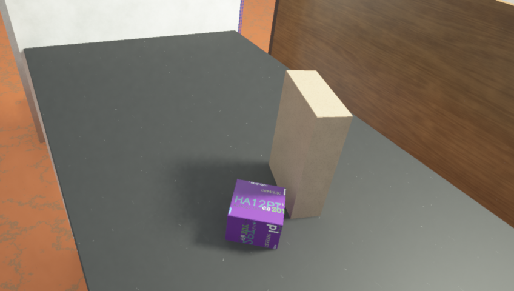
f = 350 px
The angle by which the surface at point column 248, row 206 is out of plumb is 90 deg.
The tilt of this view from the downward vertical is 54 deg.
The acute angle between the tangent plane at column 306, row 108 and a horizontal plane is 89 deg.
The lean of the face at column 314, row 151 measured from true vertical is 0 deg.
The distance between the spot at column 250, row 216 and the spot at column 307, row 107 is 177 mm.
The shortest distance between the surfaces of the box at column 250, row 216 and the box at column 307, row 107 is 11 mm.
